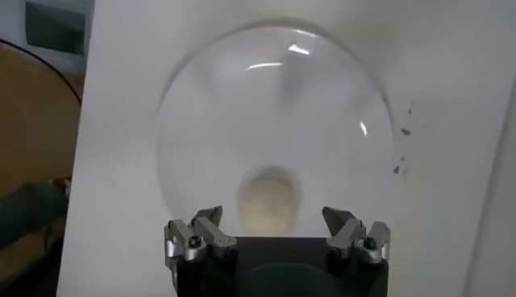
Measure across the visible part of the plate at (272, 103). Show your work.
True span ≈ 30.7 cm
Opposite edges: (158, 130), (391, 132)
Span in the image = √((391 − 158)² + (132 − 130)²) = 233 px
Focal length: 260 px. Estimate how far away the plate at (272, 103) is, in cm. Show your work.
Distance from the camera = focal length × true span / span in the image = 260 × 30.7 / 233 = 34.3 cm
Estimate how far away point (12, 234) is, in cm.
82.2
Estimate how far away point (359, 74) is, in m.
0.34
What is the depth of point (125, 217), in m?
0.36
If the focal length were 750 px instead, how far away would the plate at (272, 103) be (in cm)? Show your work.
Distance from the camera = focal length × true span / span in the image = 750 × 30.7 / 233 = 98.8 cm
